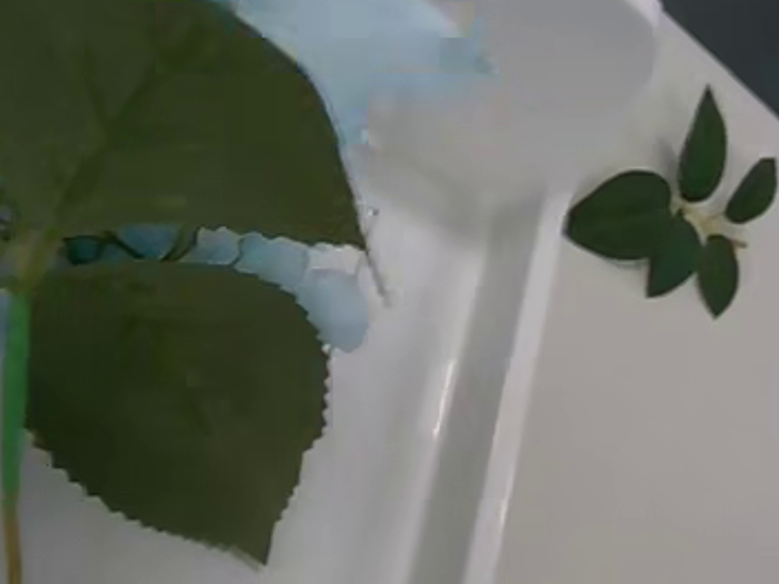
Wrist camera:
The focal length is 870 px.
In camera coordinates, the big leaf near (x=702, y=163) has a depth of 46 cm.
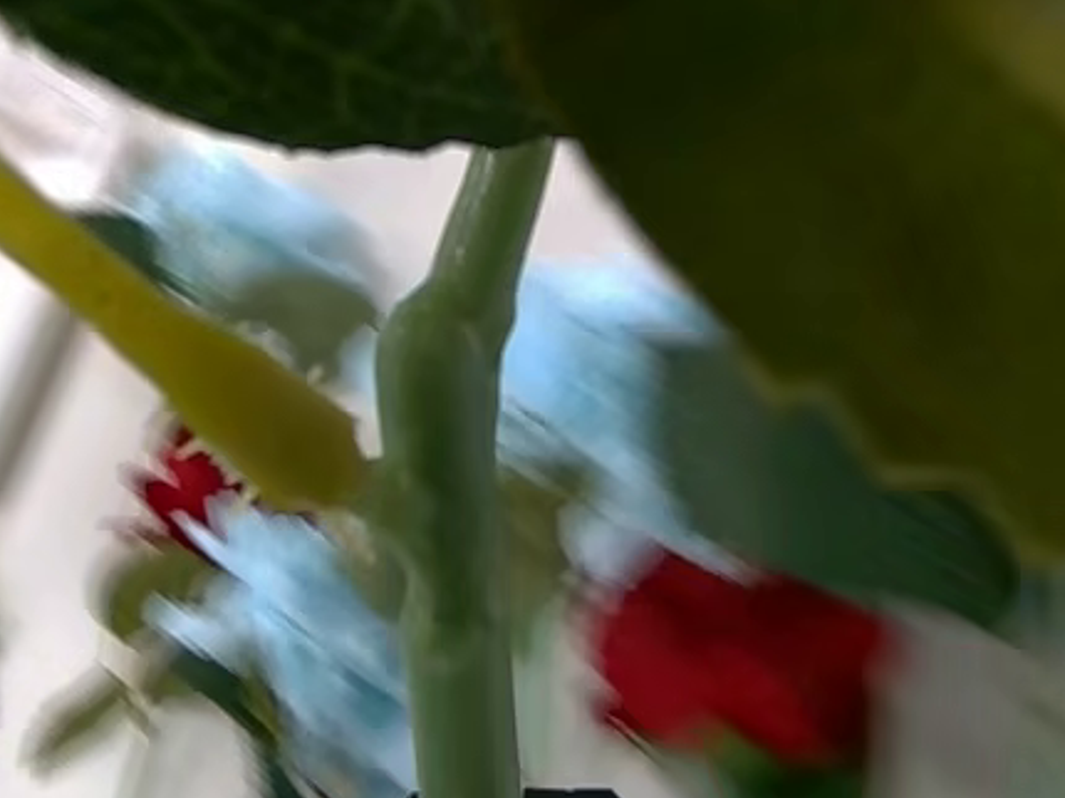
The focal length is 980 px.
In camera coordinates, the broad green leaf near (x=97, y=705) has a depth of 50 cm.
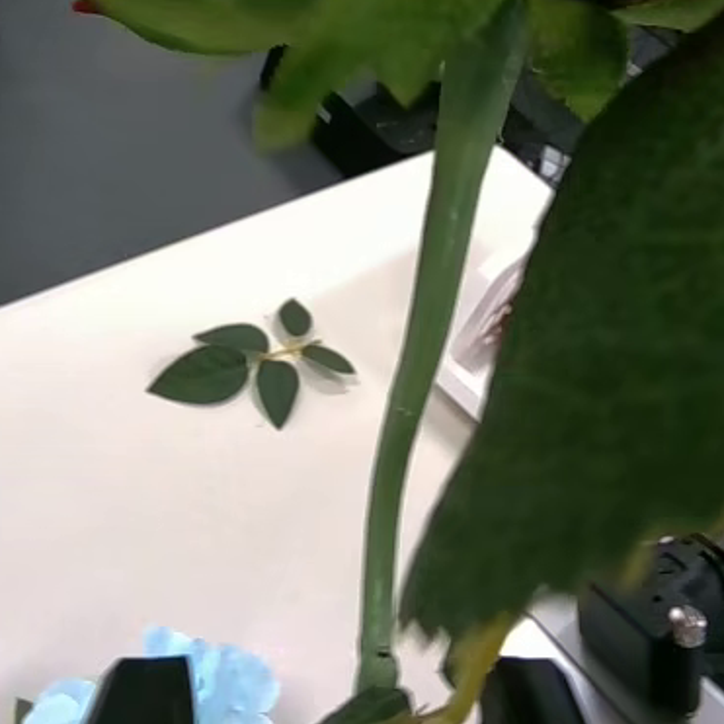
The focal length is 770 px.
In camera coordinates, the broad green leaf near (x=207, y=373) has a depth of 56 cm.
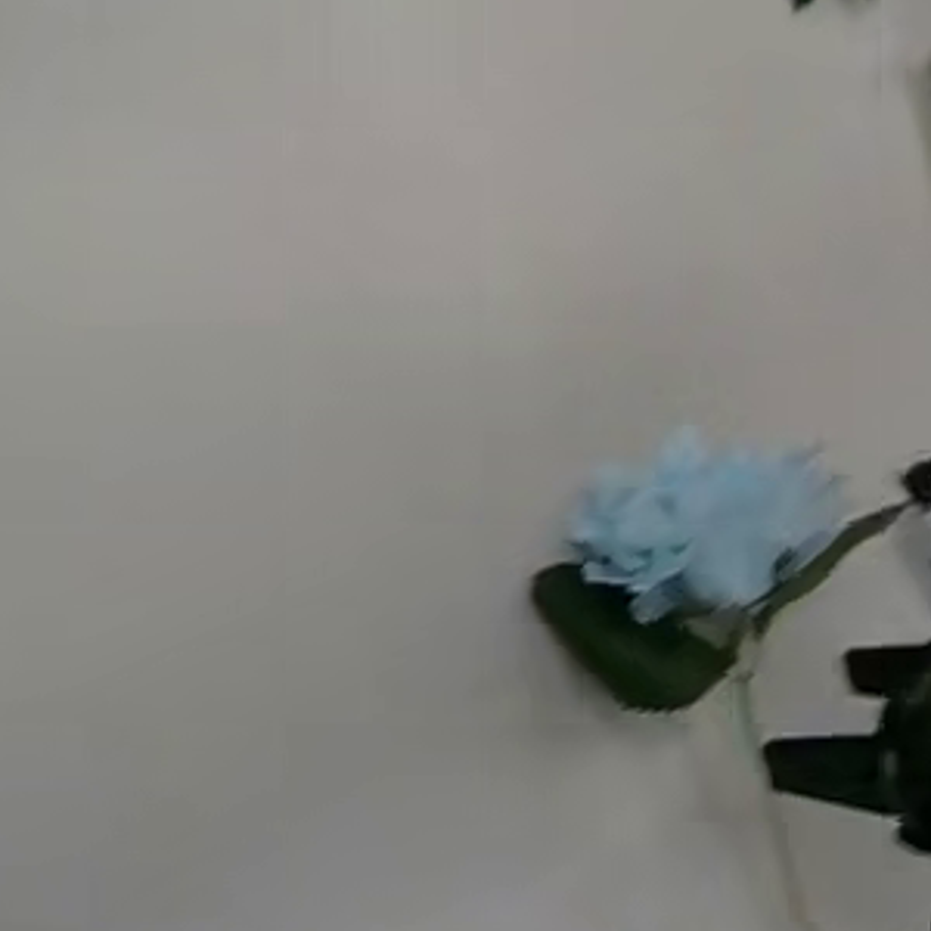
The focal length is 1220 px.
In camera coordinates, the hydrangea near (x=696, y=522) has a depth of 53 cm.
